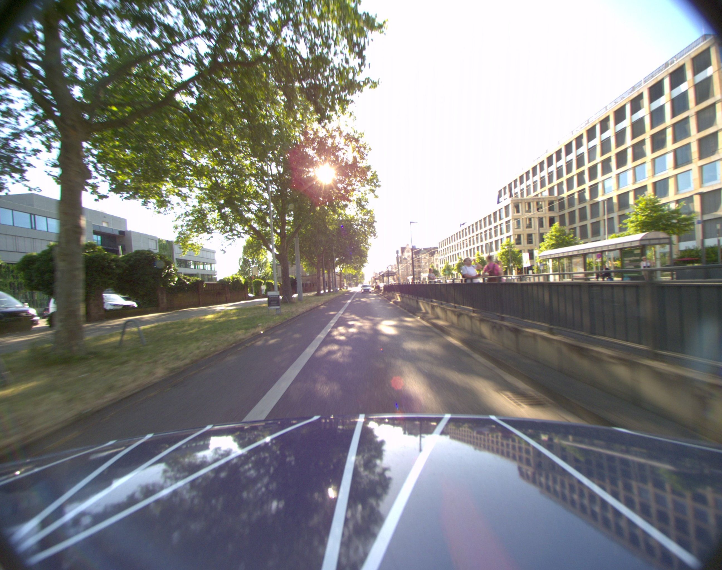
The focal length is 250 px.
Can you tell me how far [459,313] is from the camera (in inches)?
313

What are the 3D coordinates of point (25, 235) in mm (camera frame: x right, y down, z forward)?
(-49878, -7753, 37550)

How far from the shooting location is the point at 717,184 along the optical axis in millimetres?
32821

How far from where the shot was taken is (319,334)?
8.52 metres

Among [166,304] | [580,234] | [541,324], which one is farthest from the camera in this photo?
[580,234]

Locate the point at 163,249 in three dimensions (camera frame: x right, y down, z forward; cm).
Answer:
(-5009, -961, 6390)

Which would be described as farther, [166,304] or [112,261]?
[166,304]

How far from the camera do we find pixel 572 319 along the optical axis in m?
3.50

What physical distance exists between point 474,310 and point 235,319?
1129 cm

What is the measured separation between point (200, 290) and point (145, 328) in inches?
525

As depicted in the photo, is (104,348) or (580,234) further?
(580,234)

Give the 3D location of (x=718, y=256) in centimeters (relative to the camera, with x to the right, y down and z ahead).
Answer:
(4170, -363, 2972)

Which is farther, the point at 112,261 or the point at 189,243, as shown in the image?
the point at 189,243

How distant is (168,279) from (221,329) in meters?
14.2

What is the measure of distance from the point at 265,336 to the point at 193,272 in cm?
8095

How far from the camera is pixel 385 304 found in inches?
776

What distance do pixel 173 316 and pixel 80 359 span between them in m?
12.2

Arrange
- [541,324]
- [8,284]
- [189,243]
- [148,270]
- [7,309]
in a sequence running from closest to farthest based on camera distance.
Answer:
[541,324] → [8,284] → [7,309] → [148,270] → [189,243]

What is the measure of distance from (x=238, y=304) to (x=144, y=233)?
52610 millimetres

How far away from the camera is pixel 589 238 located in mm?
51701

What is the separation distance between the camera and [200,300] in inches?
931

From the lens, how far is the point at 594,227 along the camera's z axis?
50731 millimetres

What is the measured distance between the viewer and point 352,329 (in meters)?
9.31
